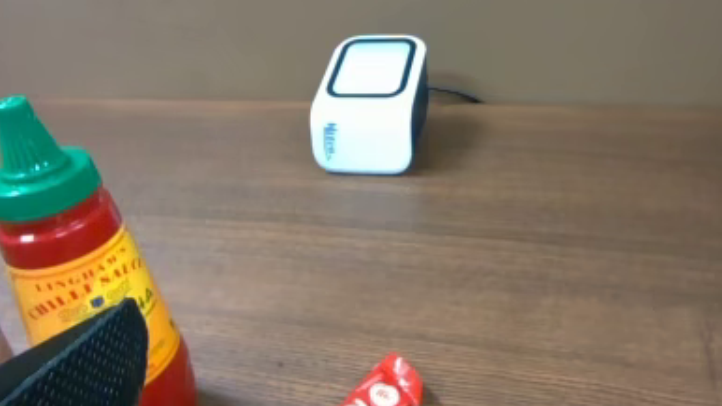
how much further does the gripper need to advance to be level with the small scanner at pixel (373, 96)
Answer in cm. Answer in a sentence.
The small scanner at pixel (373, 96) lies ahead of the gripper tips, along the gripper axis, by 40.9 cm.

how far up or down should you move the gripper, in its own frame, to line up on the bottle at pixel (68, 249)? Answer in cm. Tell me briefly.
Go 7.6 cm down.

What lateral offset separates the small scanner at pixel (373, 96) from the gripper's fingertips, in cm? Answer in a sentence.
The side-to-side move that centers the gripper on the small scanner at pixel (373, 96) is 6.0 cm to the left.

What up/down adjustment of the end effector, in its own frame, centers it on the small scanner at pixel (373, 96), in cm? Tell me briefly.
Go 13.2 cm down.

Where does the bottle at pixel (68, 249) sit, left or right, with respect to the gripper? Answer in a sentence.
Relative to the end effector, the bottle at pixel (68, 249) falls on the left.

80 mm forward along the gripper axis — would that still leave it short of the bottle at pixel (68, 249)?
Yep.

